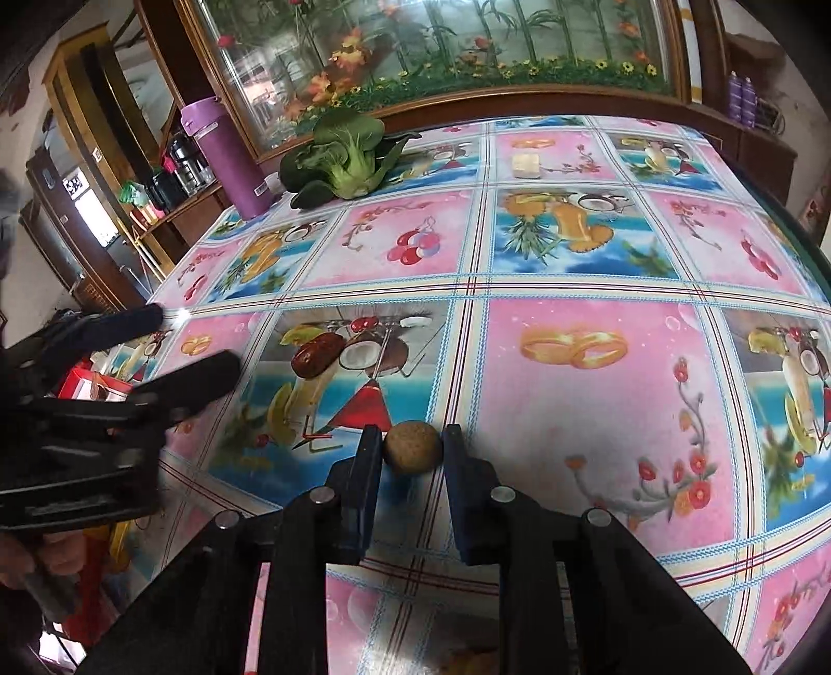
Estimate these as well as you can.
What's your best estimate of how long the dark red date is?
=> 3.6 cm.
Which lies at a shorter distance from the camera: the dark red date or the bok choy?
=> The dark red date.
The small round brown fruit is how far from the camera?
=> 11.3 cm.
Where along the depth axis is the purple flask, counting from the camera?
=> 34.3 cm.
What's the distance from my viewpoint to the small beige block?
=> 24.3 cm.
